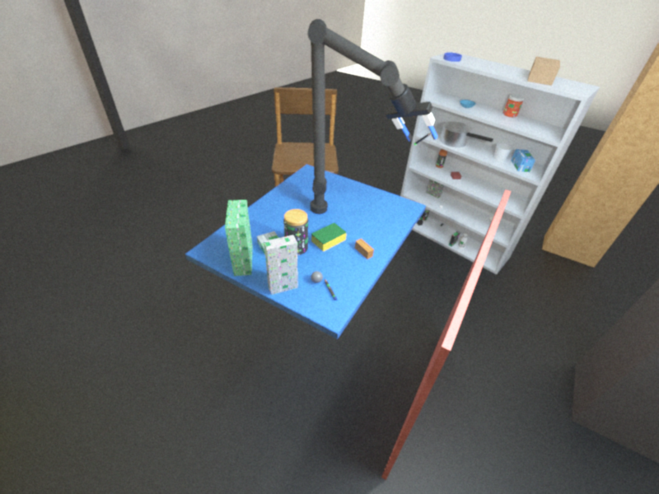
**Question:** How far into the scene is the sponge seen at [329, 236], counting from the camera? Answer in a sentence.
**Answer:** The sponge seen at [329, 236] lies at roughly 130 cm from the camera.

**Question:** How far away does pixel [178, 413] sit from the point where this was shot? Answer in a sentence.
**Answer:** The picture puts pixel [178, 413] at a depth of 161 cm.

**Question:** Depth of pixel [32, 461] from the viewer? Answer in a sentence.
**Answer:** Measured from the camera, pixel [32, 461] is 145 cm away.

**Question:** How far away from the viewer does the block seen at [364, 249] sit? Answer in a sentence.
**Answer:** The range from the camera to the block seen at [364, 249] is 126 cm.

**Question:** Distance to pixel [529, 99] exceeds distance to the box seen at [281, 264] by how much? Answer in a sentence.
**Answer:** Behind the box seen at [281, 264], at a greater camera distance, sits pixel [529, 99], by 90 cm.

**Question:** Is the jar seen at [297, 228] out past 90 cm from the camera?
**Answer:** Yes.

